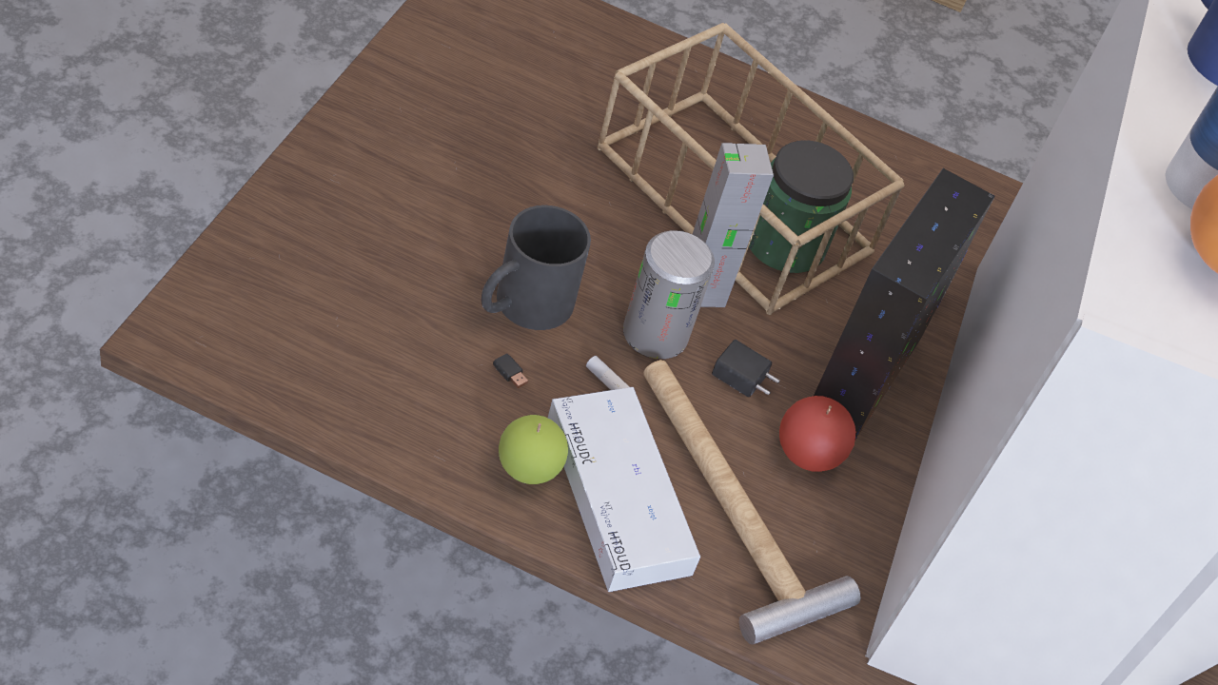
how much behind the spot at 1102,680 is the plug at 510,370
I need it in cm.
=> 22 centimetres
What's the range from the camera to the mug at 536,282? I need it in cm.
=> 157 centimetres
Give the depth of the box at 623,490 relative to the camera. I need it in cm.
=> 148 centimetres
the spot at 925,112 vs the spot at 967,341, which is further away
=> The spot at 925,112
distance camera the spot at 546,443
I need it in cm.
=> 147 centimetres
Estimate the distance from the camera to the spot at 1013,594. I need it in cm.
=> 132 centimetres
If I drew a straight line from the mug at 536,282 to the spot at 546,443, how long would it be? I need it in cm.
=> 18 centimetres
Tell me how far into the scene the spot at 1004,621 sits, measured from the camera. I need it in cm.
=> 135 centimetres
